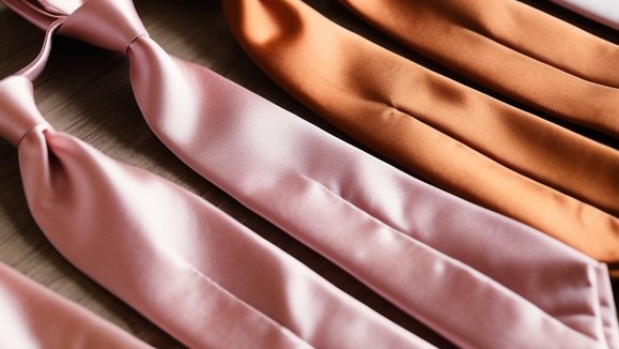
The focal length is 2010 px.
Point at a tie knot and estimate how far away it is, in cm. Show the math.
Position in the image: (106, 20)
Endpoints: (59, 26), (139, 18)
Size in the image = √((139 − 59)² + (26 − 18)²) = 80 px
Real size ≈ 4.3 cm
Distance = focal length × real size / size in the image = 2010 × 4.3 / 80 = 108.0 cm
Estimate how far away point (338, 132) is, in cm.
102.5
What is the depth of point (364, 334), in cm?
90.4
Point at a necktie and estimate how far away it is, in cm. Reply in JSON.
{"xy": [423, 108], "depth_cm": 102.2}
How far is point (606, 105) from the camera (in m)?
1.015
